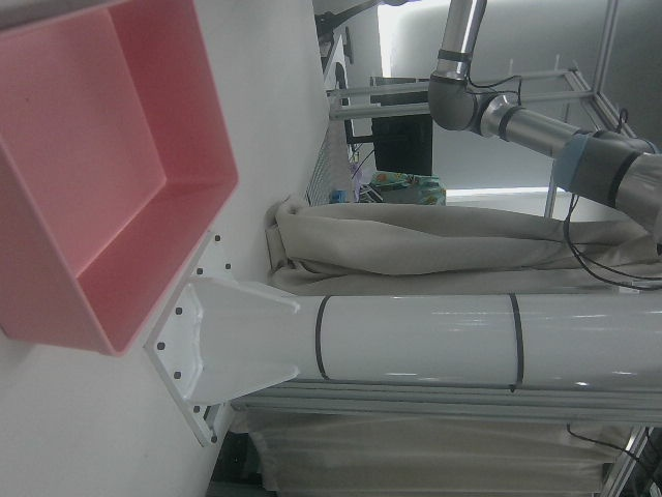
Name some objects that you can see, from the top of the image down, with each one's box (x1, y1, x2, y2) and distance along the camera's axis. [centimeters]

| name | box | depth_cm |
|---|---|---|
| pink plastic bin | [0, 0, 237, 355] | 54.0 |
| beige curtain | [267, 198, 662, 295] | 100.0 |

